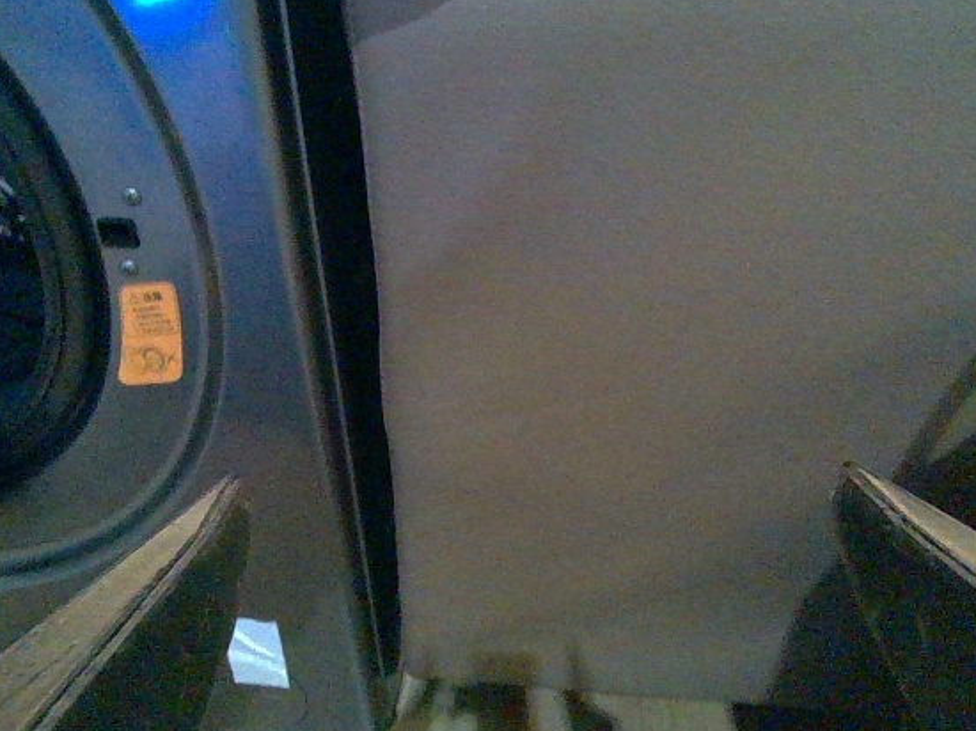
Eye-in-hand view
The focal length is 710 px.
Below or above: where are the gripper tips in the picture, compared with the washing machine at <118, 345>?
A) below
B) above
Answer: A)
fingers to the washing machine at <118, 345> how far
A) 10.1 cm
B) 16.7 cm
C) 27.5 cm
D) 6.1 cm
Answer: C)
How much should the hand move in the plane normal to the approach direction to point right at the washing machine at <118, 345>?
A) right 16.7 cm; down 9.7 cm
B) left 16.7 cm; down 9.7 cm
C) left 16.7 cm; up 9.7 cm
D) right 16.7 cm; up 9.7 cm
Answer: B)
